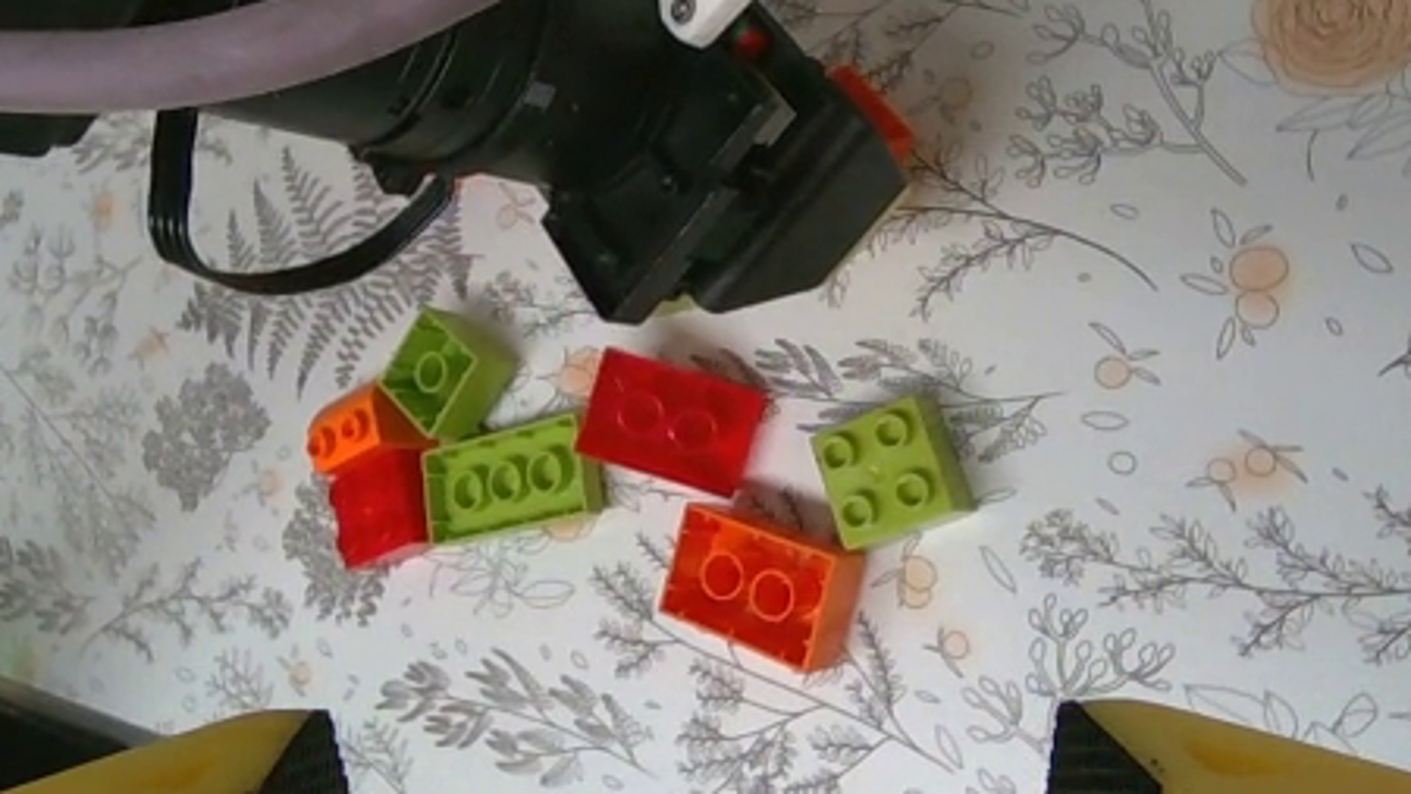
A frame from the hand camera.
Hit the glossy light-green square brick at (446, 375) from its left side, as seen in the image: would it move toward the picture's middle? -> yes
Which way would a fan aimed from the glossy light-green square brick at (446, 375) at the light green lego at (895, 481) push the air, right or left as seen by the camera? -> right
